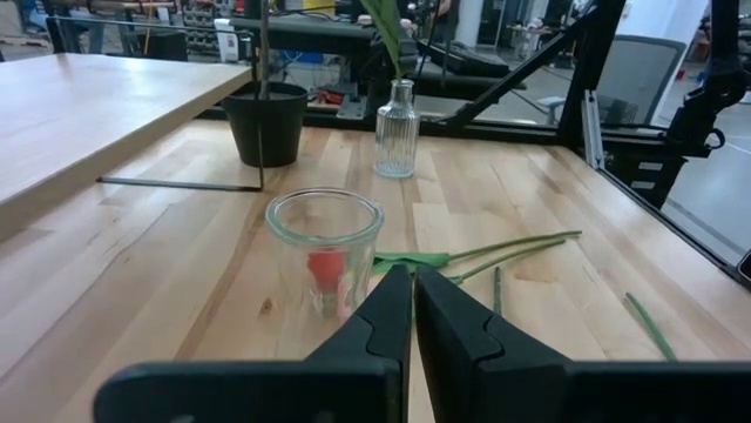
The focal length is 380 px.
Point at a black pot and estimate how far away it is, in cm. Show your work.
Position in the image: (275, 113)
Edge pixels: (230, 124), (302, 124)
Span in the image = 302 − 230 = 72 px
True span ≈ 9.4 cm
Distance = focal length × true span ÷ span in the image = 380 × 9.4 ÷ 72 = 49.6 cm
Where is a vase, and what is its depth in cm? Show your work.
Position in the image: (397, 123)
Edge pixels: (393, 177), (401, 78)
Span in the image = √((401 − 393)² + (177 − 78)²) = 99 px
True span ≈ 13.0 cm
Distance = focal length × true span ÷ span in the image = 380 × 13.0 ÷ 99 = 49.9 cm
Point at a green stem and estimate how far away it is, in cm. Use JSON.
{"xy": [655, 333], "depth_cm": 30.1}
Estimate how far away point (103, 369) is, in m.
0.241
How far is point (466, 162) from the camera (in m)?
0.601
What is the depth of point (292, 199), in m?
0.161
